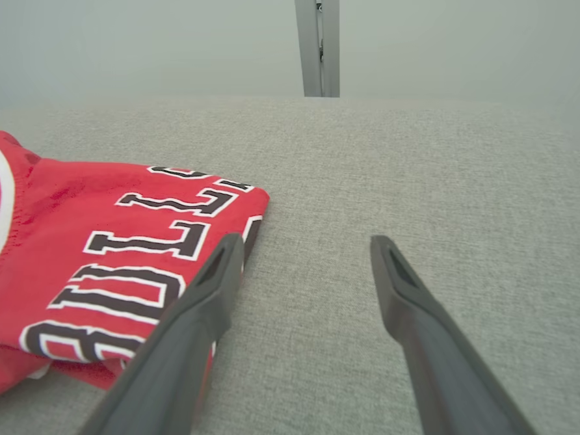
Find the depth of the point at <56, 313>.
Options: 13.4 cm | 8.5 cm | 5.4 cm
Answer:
13.4 cm
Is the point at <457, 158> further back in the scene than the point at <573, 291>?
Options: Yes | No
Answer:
Yes
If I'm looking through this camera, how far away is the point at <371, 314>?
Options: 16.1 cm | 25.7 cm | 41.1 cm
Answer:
16.1 cm
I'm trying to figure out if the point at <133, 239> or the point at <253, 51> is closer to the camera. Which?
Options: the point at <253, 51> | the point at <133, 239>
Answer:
the point at <133, 239>
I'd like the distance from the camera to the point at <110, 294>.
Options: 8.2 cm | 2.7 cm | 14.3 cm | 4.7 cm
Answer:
14.3 cm
